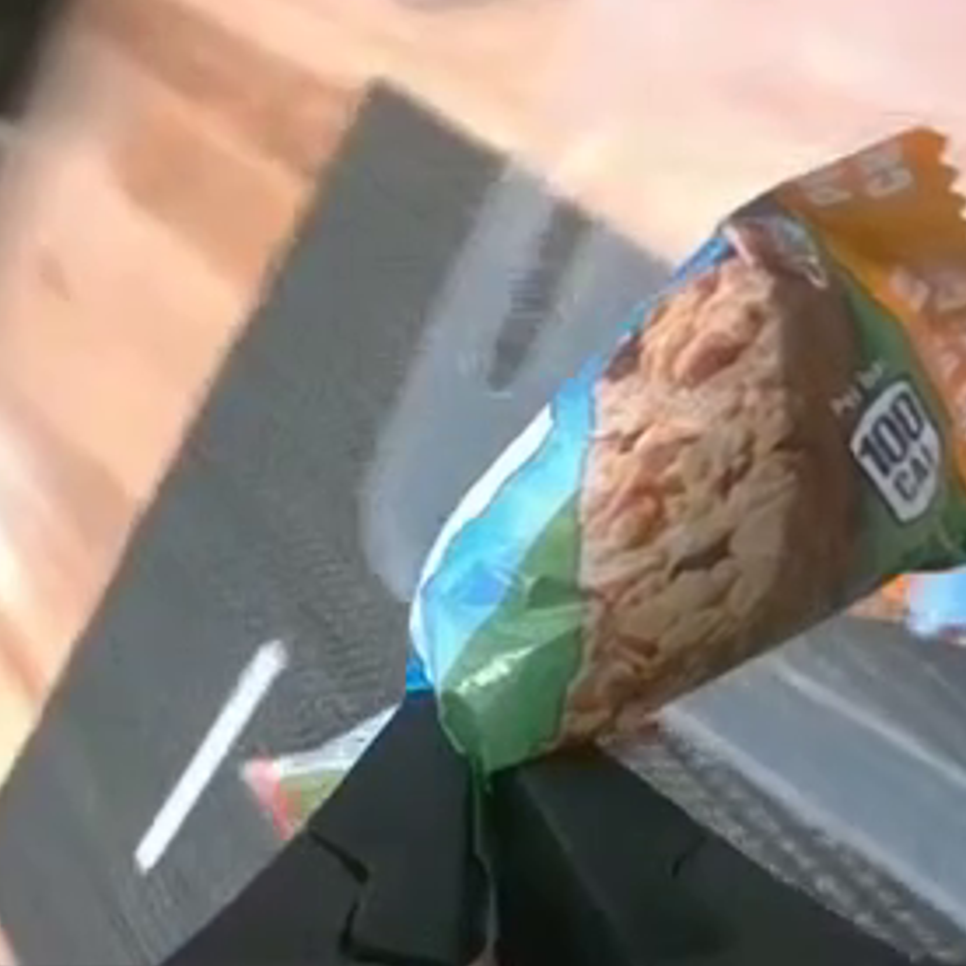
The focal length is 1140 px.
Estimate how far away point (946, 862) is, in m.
0.231
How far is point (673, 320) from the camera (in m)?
0.090
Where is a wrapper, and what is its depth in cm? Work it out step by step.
Pixel: (827, 432)
Edge pixels: (651, 303), (795, 630)
Size in pixels = √((795 - 651)² + (630 - 303)²) = 357 px
Real size ≈ 2.9 cm
Depth = focal length · real size / size in pixels = 1140 · 2.9 / 357 = 9.3 cm
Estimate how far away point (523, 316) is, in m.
0.314
